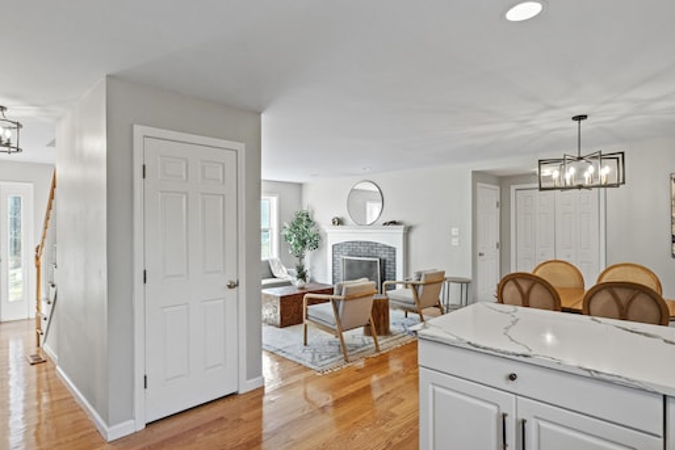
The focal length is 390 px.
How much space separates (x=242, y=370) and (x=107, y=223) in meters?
1.57

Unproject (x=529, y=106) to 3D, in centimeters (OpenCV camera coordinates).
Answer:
(160, -98, 333)

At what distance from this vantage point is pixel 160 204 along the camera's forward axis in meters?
2.73

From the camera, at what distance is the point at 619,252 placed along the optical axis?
4.82 meters

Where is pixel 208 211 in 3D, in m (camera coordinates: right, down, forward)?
(-1.01, -0.10, 2.98)

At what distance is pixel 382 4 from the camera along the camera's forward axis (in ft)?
5.79

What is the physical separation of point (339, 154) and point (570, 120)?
2662mm

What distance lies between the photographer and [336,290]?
159 inches

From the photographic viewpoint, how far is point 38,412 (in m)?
2.77

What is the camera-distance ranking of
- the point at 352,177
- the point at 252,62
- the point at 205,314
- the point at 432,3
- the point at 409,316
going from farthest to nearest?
1. the point at 352,177
2. the point at 409,316
3. the point at 205,314
4. the point at 252,62
5. the point at 432,3

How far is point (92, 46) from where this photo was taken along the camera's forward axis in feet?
6.82

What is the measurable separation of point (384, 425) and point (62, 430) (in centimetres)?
218

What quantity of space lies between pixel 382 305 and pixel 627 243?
9.72ft

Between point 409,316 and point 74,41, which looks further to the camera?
point 409,316

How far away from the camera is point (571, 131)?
4.19 metres

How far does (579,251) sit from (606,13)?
4.60 m

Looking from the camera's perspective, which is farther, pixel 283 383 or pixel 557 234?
pixel 557 234

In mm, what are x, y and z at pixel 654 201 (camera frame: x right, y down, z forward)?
(3580, -266, 4589)

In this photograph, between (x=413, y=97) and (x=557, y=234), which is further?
(x=557, y=234)

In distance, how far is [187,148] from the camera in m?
2.86

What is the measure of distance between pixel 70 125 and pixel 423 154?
4.05 m

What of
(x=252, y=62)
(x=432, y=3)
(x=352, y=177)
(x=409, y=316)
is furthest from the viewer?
(x=352, y=177)

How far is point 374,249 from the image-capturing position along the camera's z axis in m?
7.15
